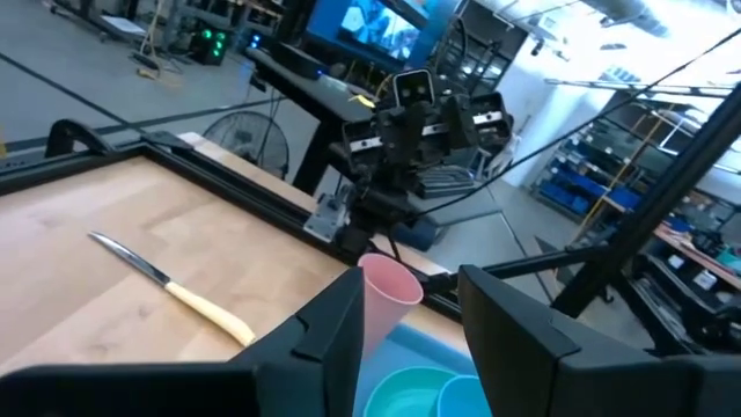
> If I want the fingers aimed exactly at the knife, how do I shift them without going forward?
left by 7.2 inches, down by 7.1 inches
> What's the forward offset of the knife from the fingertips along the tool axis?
9.5 inches
